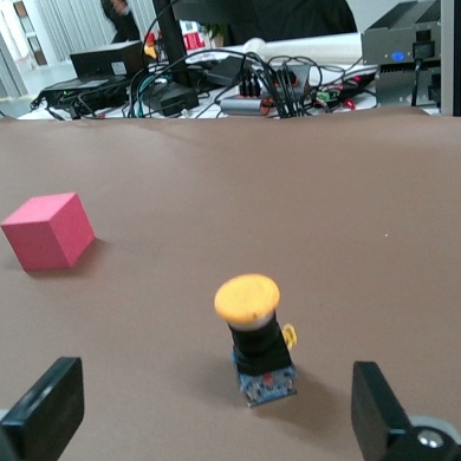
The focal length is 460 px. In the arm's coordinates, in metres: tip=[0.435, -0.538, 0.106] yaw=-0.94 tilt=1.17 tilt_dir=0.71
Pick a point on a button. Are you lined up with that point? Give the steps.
Button: at (255, 338)
Spot straight below the gripper: below the image
Offset right in the image ~ 0.004 m
Offset up in the image ~ 0.082 m
Image right, in the arm's axes = (cos(yaw), sin(yaw)) = (cos(-0.94), sin(-0.94)) = (0.590, -0.808)
Image up, in the arm's axes = (-sin(yaw), cos(yaw)) = (0.808, 0.590)
Move = offset right * image right + offset up * image up = 0.004 * (0.590, -0.808) + 0.082 * (0.808, 0.590) = (0.069, 0.045) m
New position = tip + move = (0.435, -0.538) + (0.069, 0.045) = (0.504, -0.493) m
Length of the move = sqrt(0.069**2 + 0.045**2) = 0.082 m
Lined up (within 0.02 m)? 0.082 >= 0.02, so no
